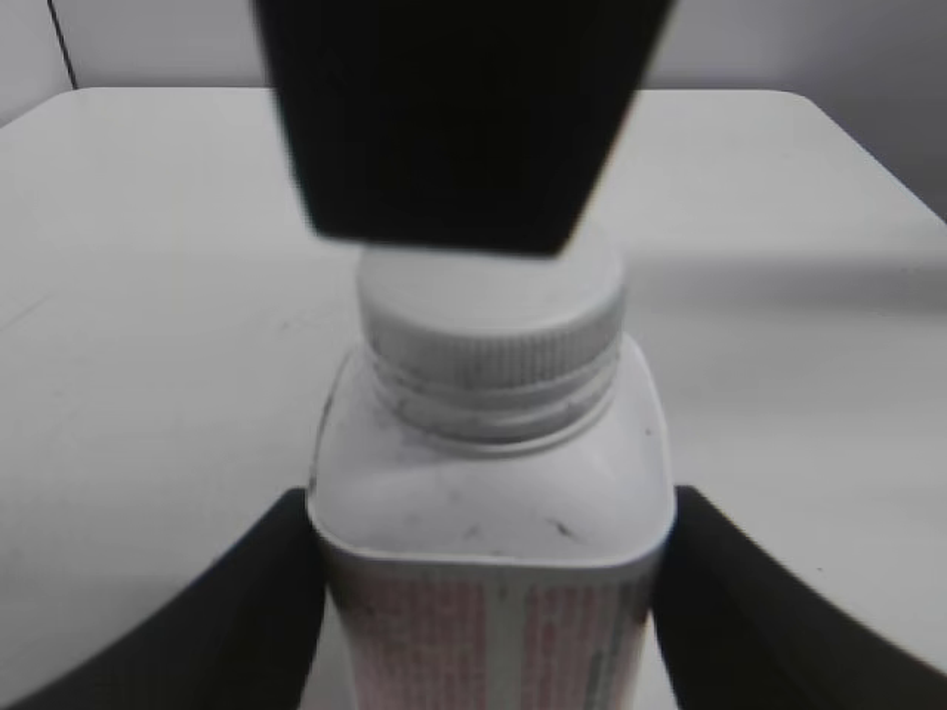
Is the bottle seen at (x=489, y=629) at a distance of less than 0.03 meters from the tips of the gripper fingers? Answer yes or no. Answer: yes
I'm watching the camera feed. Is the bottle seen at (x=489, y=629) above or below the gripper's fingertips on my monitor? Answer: below
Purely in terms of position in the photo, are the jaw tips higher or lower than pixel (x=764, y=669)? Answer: higher
